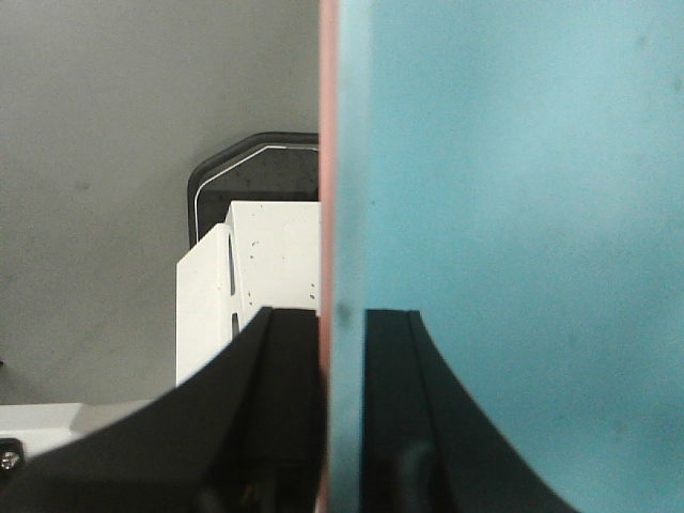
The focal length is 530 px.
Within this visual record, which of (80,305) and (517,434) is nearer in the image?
(517,434)

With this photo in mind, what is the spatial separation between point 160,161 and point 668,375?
866mm

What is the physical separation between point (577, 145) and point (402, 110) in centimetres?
5.7

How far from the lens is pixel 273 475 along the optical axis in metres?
0.074

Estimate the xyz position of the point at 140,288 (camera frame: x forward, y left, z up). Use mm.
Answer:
(1133, 403, -118)

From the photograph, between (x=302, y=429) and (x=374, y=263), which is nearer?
(x=302, y=429)

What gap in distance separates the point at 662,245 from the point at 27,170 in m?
0.974

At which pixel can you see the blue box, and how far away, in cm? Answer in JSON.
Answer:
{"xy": [514, 213], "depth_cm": 16.8}

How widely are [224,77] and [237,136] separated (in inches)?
4.62

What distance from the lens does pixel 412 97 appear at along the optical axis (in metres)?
0.157

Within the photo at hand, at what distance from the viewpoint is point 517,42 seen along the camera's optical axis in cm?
15.5

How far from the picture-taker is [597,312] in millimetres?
179

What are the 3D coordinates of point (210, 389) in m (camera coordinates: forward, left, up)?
(0.082, 0.018, -0.024)

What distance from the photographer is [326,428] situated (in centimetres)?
8.7

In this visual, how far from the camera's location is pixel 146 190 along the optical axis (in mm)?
966

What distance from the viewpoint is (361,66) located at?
0.084 metres

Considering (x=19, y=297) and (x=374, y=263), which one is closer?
(x=374, y=263)

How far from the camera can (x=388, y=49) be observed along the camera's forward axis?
0.507 feet
